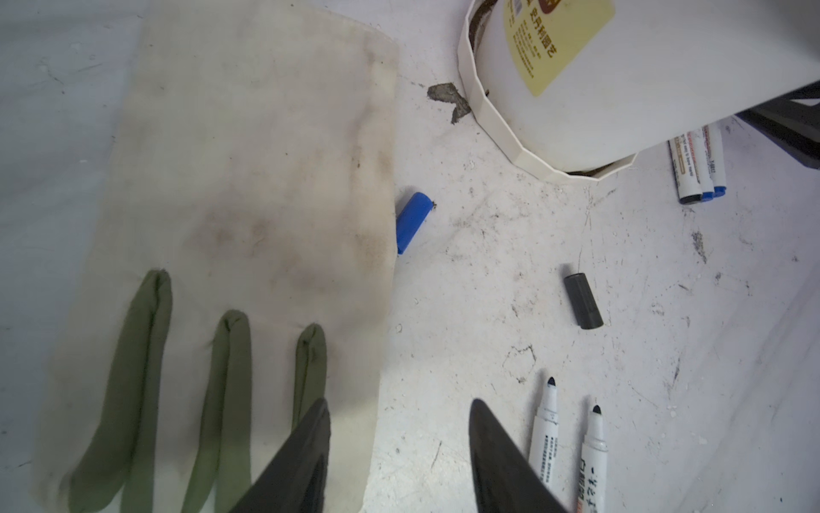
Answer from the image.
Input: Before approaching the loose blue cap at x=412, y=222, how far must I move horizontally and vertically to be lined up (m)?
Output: 0.01 right, then 0.03 up
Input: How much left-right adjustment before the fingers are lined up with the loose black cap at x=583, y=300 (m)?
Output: 0.12 right
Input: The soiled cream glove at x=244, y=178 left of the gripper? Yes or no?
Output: Yes.
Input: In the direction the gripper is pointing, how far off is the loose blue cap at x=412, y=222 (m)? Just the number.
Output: 0.09
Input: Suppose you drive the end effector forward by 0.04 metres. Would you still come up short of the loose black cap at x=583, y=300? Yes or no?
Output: Yes.
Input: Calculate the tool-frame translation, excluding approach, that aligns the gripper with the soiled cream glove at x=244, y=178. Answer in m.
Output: 0.08 left, then 0.06 up
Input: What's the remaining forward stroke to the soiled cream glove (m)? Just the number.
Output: 0.08
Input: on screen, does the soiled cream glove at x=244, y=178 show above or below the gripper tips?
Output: Above.
